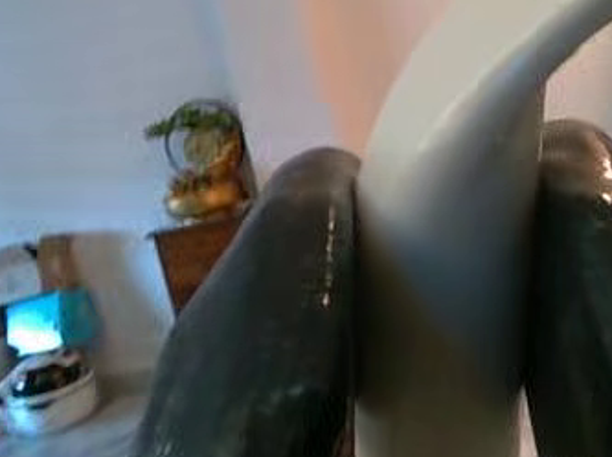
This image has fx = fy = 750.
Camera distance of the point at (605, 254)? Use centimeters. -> Roughly 6.7 centimeters.
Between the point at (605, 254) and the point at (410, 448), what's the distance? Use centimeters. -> roughly 3.1 centimeters
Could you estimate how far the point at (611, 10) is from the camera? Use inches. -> Its depth is about 2.5 inches.
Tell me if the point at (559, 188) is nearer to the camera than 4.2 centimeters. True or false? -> false
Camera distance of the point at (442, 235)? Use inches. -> About 2.9 inches.
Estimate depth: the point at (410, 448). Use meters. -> That's 0.082 meters.
